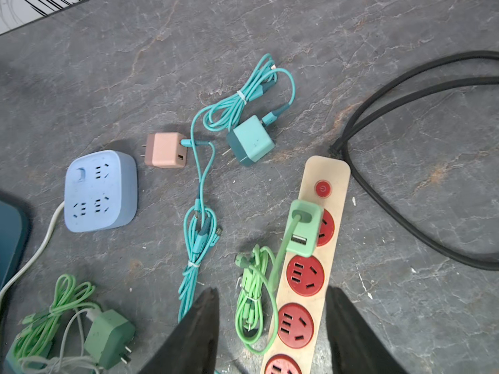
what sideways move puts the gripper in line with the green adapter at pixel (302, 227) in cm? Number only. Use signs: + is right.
+2.3
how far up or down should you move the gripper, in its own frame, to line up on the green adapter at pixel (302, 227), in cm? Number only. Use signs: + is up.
-3.3
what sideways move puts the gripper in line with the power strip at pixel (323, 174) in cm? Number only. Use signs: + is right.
+5.1
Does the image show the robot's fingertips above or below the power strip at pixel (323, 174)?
below
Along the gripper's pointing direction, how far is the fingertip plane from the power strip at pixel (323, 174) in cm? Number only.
14.4
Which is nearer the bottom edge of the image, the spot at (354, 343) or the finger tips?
the spot at (354, 343)
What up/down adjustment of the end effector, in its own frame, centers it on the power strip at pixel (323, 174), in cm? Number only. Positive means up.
-2.1
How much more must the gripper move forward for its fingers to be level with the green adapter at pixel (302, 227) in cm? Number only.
8.2
